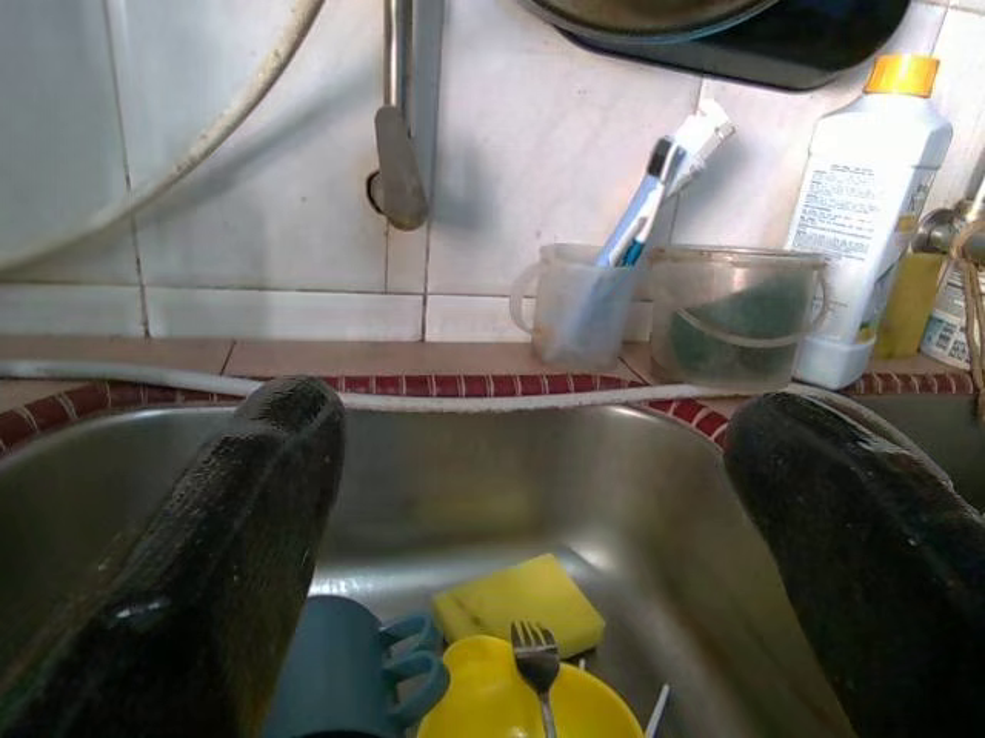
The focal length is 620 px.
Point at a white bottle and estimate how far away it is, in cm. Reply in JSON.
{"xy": [881, 146], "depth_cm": 40.7}
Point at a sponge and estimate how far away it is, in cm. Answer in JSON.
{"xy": [534, 591], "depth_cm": 41.9}
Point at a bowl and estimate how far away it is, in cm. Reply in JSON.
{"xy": [487, 703], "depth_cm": 31.8}
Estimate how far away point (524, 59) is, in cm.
41.3
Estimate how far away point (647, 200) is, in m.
0.389
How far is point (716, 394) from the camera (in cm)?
42.0
